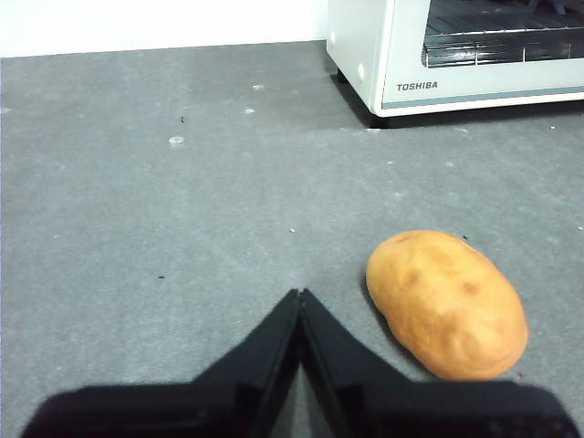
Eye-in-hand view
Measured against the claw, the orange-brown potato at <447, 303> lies right.
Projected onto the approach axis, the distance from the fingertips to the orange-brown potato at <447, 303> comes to 0.064 m.
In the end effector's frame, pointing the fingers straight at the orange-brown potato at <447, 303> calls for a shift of 0.069 m right and 0.034 m down.
